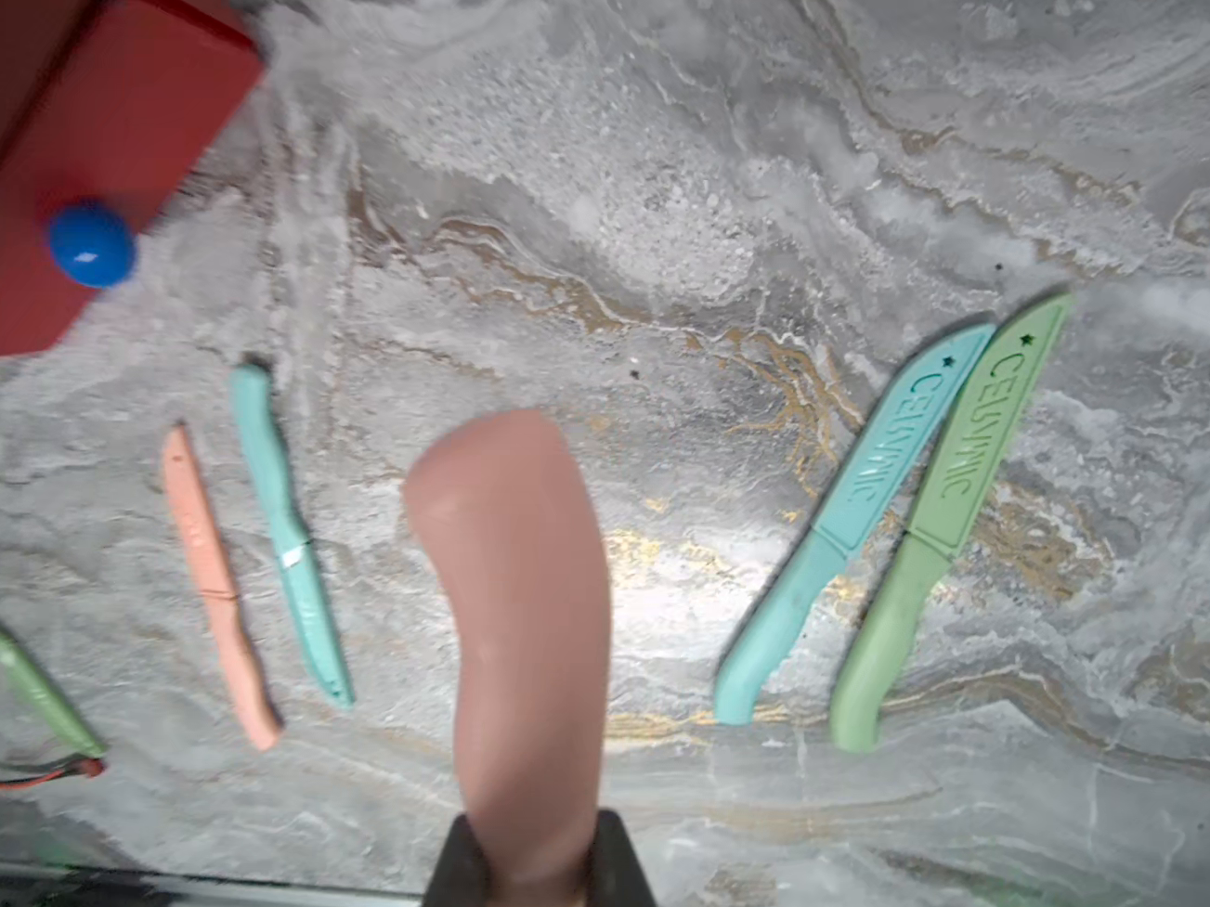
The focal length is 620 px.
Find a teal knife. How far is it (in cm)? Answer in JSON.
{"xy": [914, 404], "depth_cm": 22.0}
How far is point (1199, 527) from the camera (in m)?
0.21
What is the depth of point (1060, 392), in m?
0.21
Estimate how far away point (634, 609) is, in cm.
27.3
